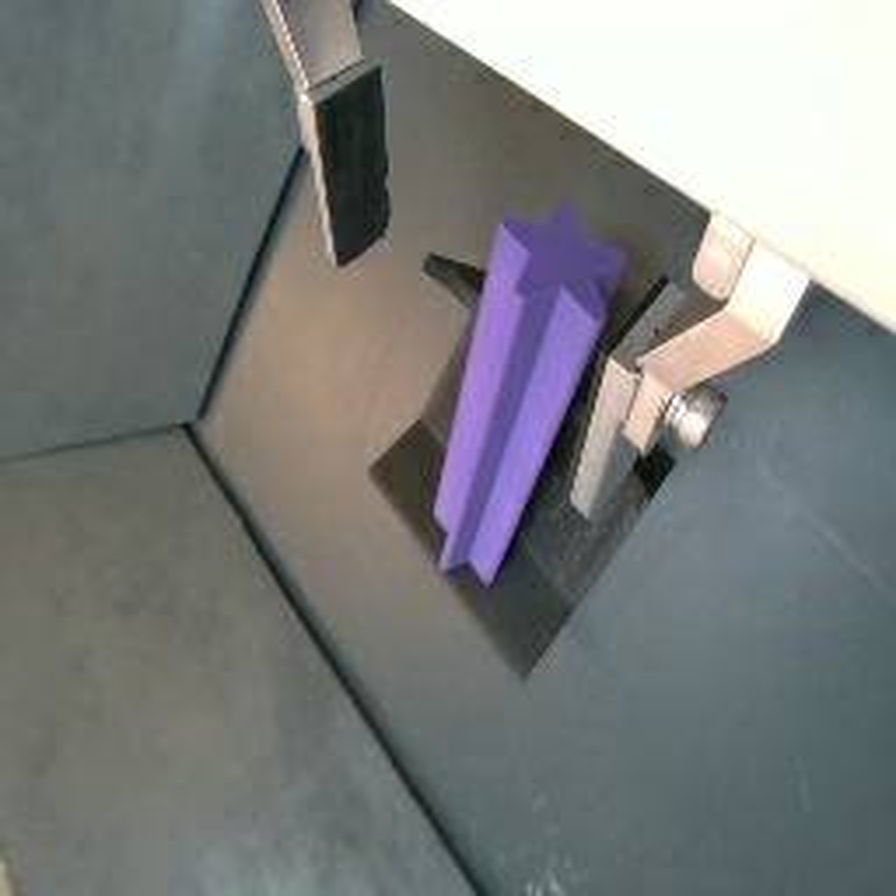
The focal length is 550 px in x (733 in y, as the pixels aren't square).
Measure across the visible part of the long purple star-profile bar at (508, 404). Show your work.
Actual size ≈ 15.2 cm
Opposite edges: (454, 568), (573, 210)
Size in the image = √((573 − 454)² + (568 − 210)²) = 377 px
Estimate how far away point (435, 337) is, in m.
0.324
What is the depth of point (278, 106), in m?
0.343
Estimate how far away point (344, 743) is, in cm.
35.7
